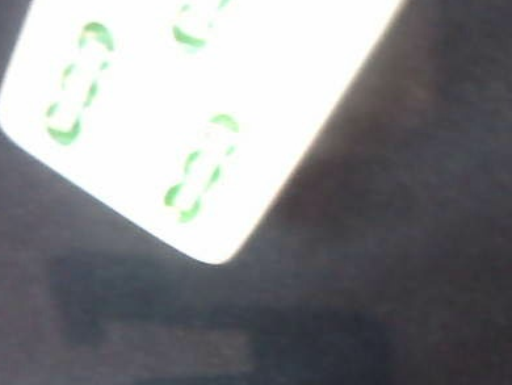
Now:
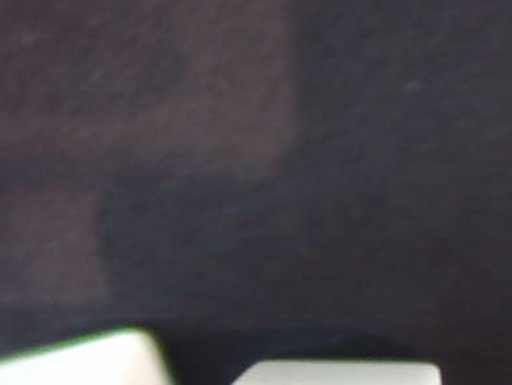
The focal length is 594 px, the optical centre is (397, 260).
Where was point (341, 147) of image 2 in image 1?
[496, 264]
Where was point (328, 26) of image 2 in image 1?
[502, 161]
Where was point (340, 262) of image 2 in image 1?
[478, 362]
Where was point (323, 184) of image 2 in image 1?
[474, 294]
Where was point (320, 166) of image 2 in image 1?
[474, 278]
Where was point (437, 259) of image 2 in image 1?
out of view
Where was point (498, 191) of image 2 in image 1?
out of view
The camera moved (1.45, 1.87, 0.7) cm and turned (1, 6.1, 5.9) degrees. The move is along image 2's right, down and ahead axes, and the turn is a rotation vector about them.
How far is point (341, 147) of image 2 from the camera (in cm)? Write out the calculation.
In image 1: (496, 264)
Lens distortion: small
With the camera's turn undone = (496, 264) rotated by (-1, -6.1, -5.9) degrees = (432, 267)
Parallax in y = 267 − 147 = 120 px
Pixels from centre = 267 − 260 = 7 px
Depth = (focal length × move down − pixels from centre × move ahead) / parallax = (594 × 1.87 − 7 × 0.7) / 120 = (1110.78 − 4.9) / 120 = 1105.88 / 120 = 9.2 cm
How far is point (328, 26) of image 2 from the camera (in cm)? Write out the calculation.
In image 1: (502, 161)
Lens distortion: small
With the camera's turn undone = (502, 161) rotated by (-1, -6.1, -5.9) degrees = (428, 166)
Parallax in y = 166 − 26 = 140 px
Pixels from centre = 166 − 260 = -94 px
Depth = (focal length × move down − pixels from centre × move ahead) / parallax = (594 × 1.87 − (-94) × 0.7) / 140 = (1110.78 − (-65.8)) / 140 = 1176.58 / 140 = 8.4 cm
